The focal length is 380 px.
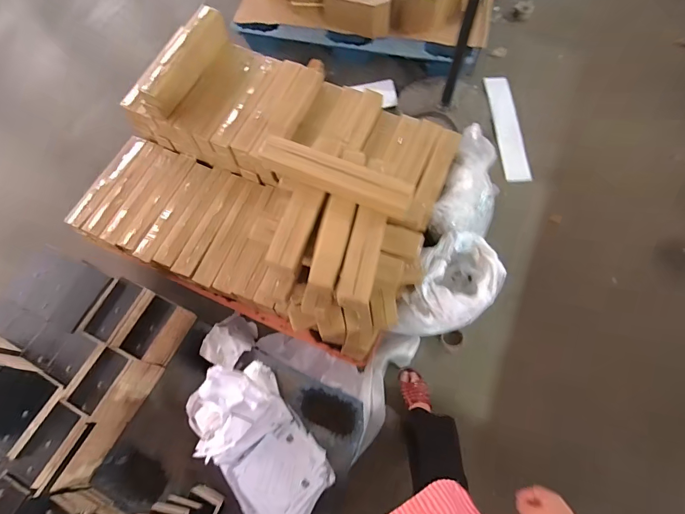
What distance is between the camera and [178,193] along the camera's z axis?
144.0 centimetres

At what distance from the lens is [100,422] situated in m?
1.104

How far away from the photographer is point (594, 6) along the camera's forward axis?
5.798ft

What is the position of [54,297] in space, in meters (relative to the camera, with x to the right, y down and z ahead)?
(-0.870, 0.126, 1.173)

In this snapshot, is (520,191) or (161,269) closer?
(161,269)

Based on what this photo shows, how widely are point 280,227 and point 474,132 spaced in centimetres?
73.9

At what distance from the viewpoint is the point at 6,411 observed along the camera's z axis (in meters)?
0.987

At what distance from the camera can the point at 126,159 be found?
1568mm

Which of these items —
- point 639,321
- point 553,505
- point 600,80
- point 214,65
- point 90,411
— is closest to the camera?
point 553,505

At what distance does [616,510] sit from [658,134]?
1243mm

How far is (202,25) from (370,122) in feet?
2.128

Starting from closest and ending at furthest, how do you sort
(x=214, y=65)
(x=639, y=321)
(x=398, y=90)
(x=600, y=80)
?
(x=639, y=321) < (x=214, y=65) < (x=600, y=80) < (x=398, y=90)

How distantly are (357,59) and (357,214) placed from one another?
122.2 cm

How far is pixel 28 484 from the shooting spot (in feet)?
3.223

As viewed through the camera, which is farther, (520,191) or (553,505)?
(520,191)

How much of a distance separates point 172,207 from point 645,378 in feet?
5.352

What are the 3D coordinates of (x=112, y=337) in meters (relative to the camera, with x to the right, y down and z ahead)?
(-0.688, 0.244, 1.154)

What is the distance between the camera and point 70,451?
103.7cm

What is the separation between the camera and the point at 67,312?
45.49 inches

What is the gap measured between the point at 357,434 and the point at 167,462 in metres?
0.598

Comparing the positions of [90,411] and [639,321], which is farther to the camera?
[639,321]

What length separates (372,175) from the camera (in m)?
1.073

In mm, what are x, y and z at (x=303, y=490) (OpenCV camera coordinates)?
(-109, 664, 1061)
